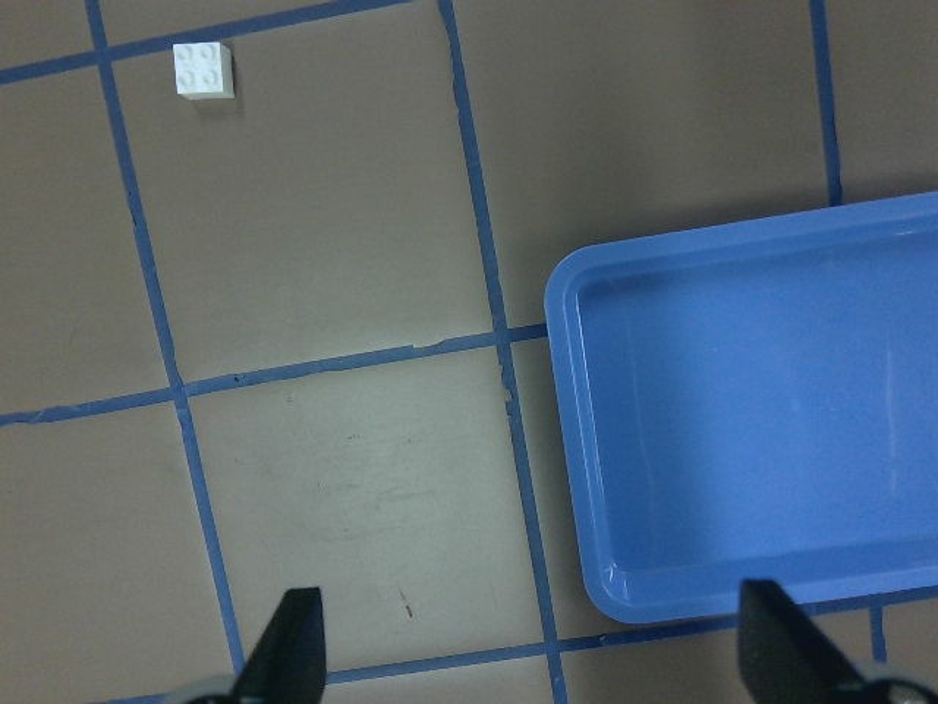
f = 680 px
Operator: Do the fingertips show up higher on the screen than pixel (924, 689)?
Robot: Yes.
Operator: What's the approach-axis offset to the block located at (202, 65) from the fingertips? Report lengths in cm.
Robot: Still 31.6 cm.
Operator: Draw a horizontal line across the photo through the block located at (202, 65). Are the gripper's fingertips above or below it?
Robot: In the photo, the gripper's fingertips are below the block located at (202, 65).
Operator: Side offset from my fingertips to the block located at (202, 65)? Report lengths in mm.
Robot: Around 195 mm left.
